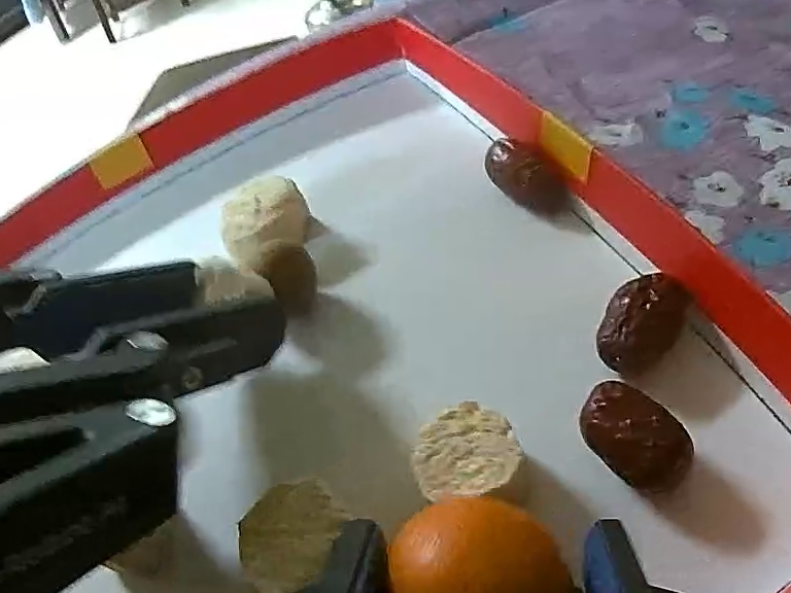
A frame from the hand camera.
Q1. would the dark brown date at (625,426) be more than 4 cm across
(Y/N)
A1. N

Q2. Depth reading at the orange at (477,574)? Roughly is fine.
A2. Estimated at 10 cm.

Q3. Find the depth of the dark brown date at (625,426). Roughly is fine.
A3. Close to 13 cm.

